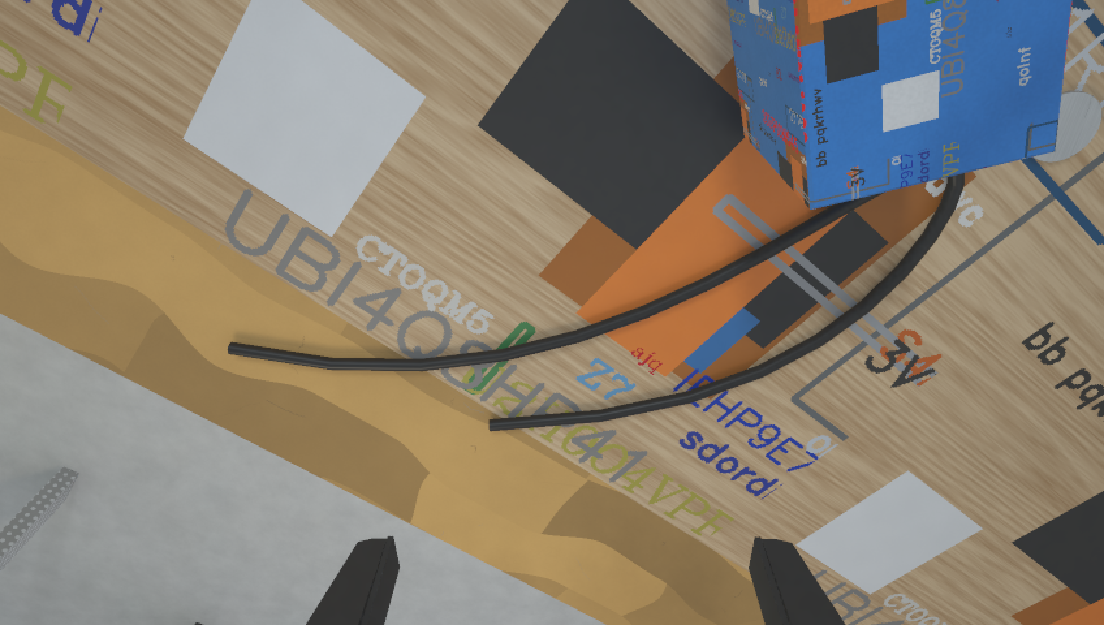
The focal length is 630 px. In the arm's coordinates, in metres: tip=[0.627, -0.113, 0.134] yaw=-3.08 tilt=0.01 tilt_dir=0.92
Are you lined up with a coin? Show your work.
Coin: pixel (1074, 125)
Spot straight below the gripper: (573, 281)
Error right in the picture ≈ 0.163 m
Error up in the picture ≈ 0.057 m
Picture right, in the arm's axes = (cos(yaw), sin(yaw)) = (cos(-3.08), sin(-3.08)) = (-0.998, -0.062)
Picture up, in the arm's axes = (-sin(yaw), cos(yaw)) = (0.062, -0.998)
Move = error right × picture right + error up × picture up = 0.163 × (-0.998, -0.062) + 0.057 × (0.062, -0.998) = (-0.159, -0.067) m
Goal = tip + move = (0.627, -0.113) + (-0.159, -0.067) = (0.468, -0.180) m
Length of the move = √((-0.159)² + (-0.067)²) = 0.173 m
Lined up (within 0.02 m)? 0.173 ≥ 0.02, so no
